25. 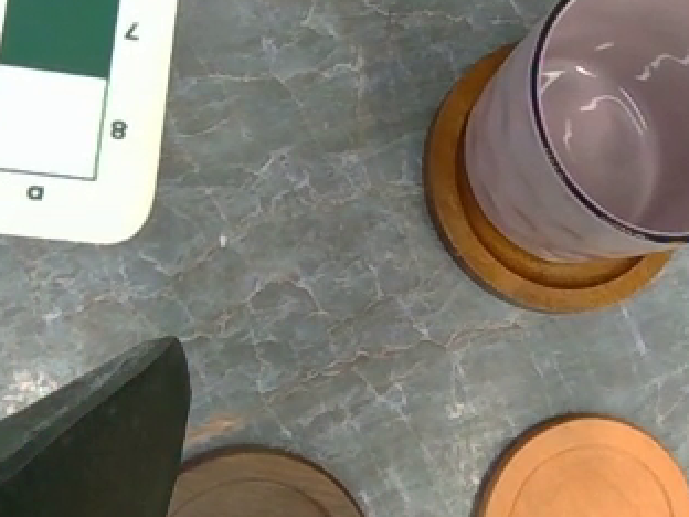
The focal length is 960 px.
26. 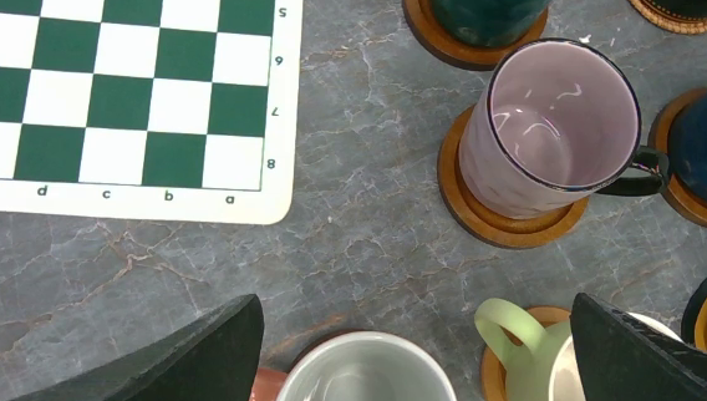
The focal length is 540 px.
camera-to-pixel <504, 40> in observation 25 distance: 15.0 inches
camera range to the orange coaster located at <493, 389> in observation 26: 12.9 inches
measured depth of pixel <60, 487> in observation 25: 4.2 inches
